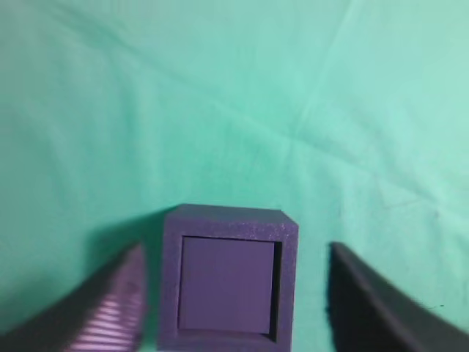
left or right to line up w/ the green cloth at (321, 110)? right
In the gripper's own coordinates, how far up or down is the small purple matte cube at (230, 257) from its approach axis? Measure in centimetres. down 7.0
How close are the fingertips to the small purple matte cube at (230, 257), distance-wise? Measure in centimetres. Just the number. 10.4
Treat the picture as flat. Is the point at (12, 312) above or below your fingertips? below
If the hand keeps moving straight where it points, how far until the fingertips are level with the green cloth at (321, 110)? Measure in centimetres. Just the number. 18.3
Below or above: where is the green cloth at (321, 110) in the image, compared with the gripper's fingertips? above
